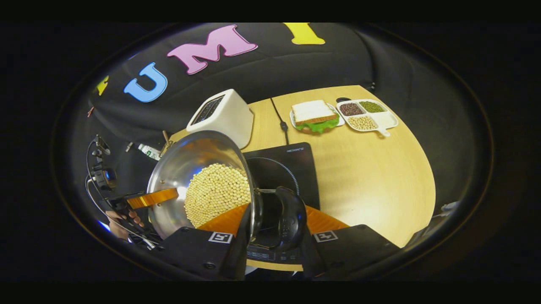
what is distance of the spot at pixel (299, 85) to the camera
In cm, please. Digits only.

45.6

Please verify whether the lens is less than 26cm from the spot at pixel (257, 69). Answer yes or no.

No

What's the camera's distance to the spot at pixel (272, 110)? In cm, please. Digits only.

39.8

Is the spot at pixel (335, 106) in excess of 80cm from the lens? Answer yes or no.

No

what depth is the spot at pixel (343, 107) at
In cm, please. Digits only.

28.5

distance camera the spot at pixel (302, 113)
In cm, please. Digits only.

27.9

